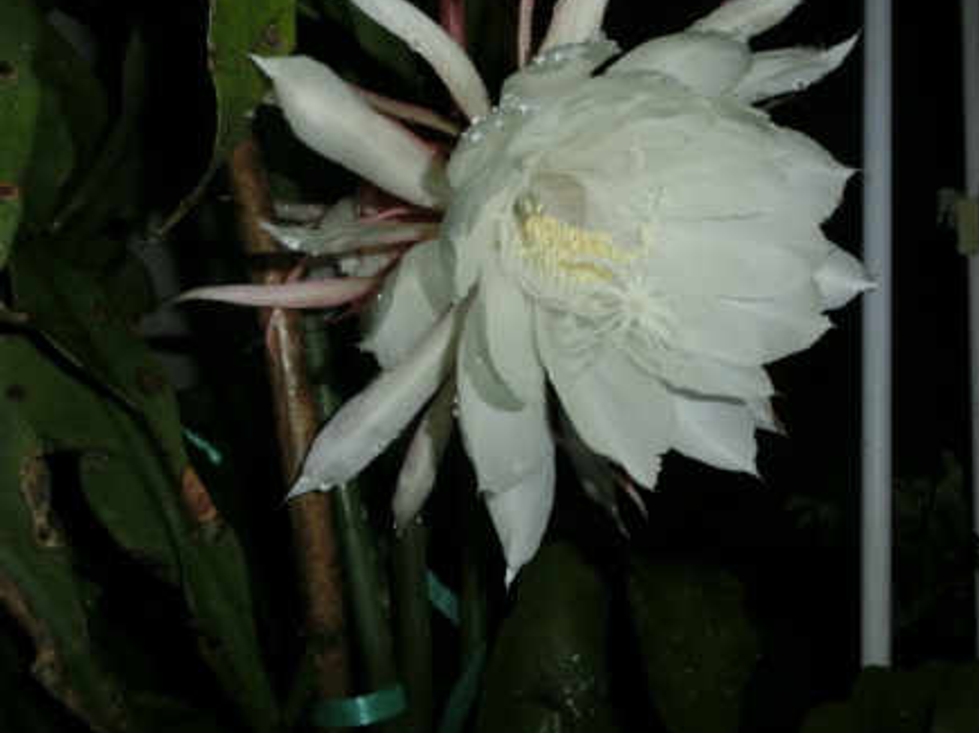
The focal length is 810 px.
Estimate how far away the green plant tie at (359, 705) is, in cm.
42.0
